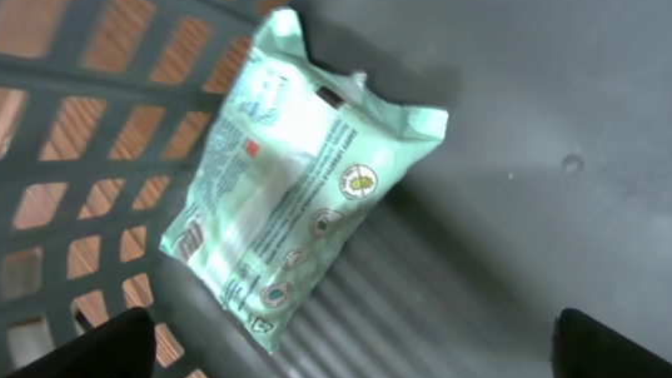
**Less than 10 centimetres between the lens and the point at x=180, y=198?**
No

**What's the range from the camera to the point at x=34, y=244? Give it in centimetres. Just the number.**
14.9

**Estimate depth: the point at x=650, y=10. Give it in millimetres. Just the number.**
122

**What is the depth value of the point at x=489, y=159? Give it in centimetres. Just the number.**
14.8

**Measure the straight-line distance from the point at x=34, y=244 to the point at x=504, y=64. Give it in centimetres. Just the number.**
18.1

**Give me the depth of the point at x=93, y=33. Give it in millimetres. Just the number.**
110

